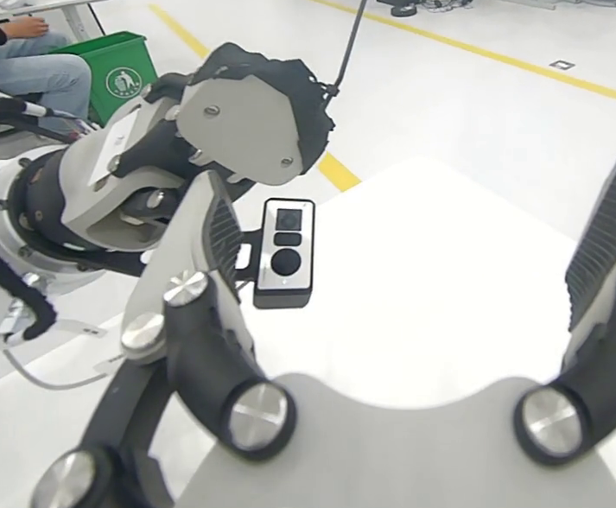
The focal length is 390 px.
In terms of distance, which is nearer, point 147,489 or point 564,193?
point 147,489

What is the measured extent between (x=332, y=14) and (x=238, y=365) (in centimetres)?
390.7

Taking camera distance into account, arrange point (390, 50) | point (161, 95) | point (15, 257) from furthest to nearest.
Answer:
point (390, 50) → point (15, 257) → point (161, 95)

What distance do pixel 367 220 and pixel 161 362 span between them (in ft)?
1.455

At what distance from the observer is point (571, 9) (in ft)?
8.048

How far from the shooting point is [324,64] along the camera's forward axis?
2501 mm

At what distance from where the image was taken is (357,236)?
502 mm

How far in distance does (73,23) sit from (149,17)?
1963mm

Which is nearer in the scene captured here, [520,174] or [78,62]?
[520,174]

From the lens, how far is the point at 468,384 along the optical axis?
355 millimetres

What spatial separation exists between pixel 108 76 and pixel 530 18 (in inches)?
116.08

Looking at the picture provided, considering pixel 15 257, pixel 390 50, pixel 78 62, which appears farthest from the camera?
pixel 390 50

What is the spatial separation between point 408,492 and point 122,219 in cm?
17.7

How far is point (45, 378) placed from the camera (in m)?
0.471

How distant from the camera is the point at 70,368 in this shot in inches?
18.63

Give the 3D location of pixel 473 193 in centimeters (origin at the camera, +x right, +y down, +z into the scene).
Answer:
(22.8, -7.9, 50.1)

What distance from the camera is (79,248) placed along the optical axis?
0.767 ft

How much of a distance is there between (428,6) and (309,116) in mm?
3851

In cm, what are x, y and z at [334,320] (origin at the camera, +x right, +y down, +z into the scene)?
(3.3, 6.4, 43.2)

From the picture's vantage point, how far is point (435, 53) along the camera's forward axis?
2.327 m

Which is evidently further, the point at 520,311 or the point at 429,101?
the point at 429,101

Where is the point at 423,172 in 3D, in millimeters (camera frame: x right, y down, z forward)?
(175, -121, 558)

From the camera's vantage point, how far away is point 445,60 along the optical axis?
2250 millimetres
